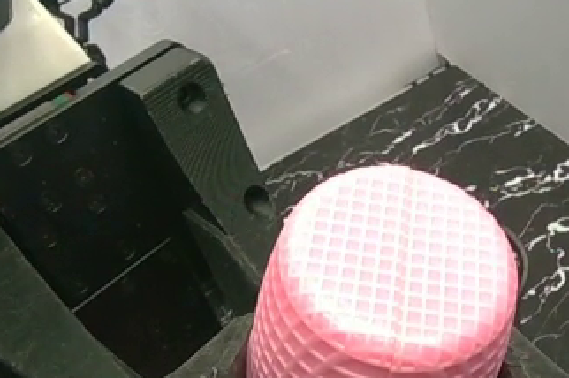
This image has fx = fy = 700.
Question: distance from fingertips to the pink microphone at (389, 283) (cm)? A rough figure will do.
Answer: 5 cm.

